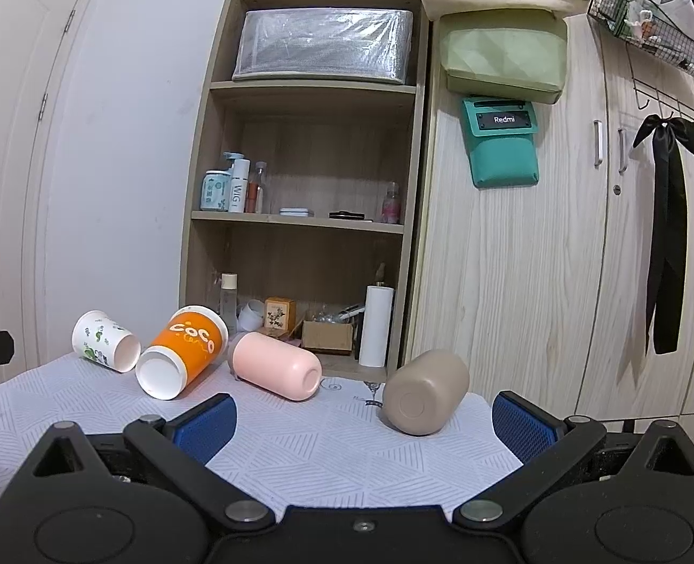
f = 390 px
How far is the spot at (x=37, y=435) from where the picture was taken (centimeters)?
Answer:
25.6 cm.
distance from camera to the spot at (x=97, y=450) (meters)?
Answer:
0.072 m.
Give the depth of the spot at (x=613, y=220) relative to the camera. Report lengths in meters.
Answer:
0.679 m.
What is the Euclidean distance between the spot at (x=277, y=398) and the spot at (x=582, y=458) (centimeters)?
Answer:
41.4 cm.
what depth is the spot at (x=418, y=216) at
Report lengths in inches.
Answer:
29.6 in.
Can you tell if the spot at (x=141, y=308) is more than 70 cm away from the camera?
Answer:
Yep.
